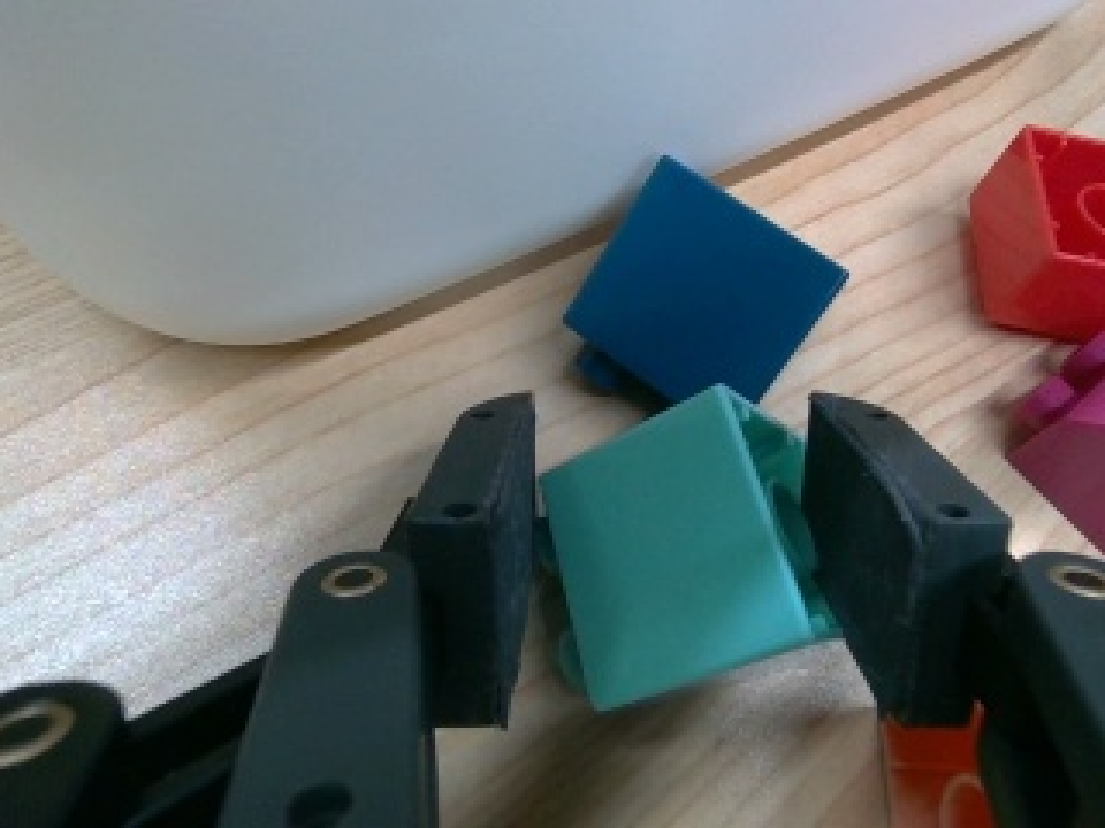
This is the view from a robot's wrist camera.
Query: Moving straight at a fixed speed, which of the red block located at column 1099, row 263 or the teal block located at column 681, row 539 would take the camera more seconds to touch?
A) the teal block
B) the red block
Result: B) the red block
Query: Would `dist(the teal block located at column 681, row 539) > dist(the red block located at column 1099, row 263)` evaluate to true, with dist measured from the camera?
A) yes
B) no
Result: B) no
